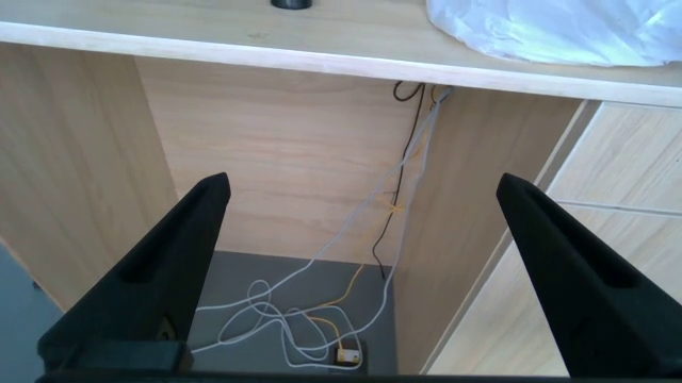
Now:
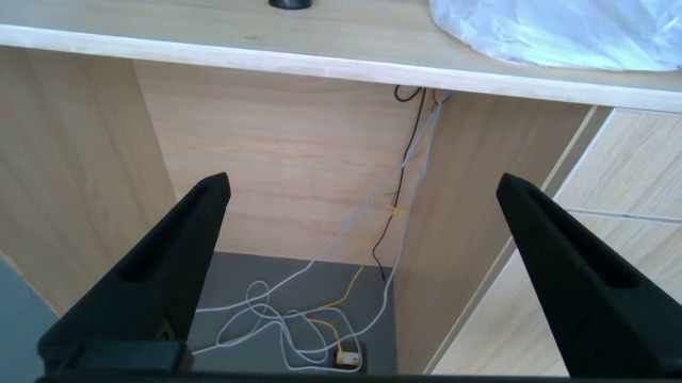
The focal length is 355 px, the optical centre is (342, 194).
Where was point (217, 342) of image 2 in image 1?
[219, 339]
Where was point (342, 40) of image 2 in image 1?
[341, 38]
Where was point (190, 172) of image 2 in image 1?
[192, 172]
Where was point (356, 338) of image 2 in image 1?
[356, 336]
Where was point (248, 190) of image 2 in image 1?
[249, 189]
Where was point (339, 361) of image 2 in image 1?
[340, 358]
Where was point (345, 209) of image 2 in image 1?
[345, 207]
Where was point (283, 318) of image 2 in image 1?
[284, 316]
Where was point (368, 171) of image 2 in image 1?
[367, 170]
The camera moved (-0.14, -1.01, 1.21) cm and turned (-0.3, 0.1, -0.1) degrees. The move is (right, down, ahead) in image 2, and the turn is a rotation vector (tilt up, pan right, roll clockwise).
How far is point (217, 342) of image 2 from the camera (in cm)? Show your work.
Match in image 1: (219, 339)
Lens distortion: small
Corrected for the turn = (219, 339) rotated by (0.3, -0.1, 0.1) degrees = (218, 337)
Disparity in y = 337 - 342 = -5 px, too small to triangulate
Depth by eye ≈ 111.0 cm
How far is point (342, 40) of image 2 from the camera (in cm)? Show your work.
Match in image 1: (341, 38)
Lens distortion: small
Corrected for the turn = (341, 38) rotated by (0.3, -0.1, 0.1) degrees = (341, 36)
Disparity in y = 36 - 40 = -4 px, too small to triangulate
Depth by eye ≈ 33.2 cm
